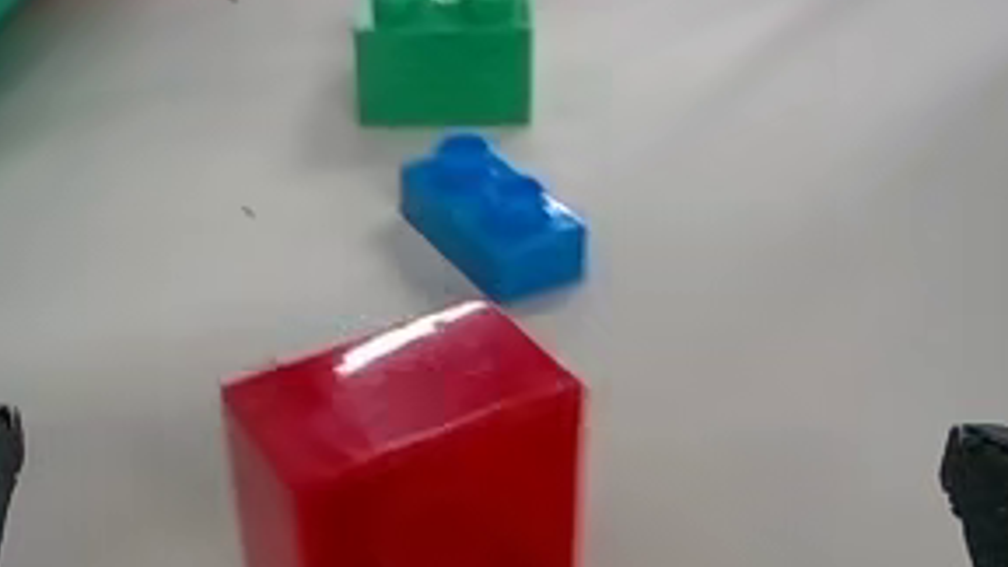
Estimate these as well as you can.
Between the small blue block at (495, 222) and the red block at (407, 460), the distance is 8.5 cm.
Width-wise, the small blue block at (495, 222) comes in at 1.8 cm.
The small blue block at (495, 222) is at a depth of 21.3 cm.
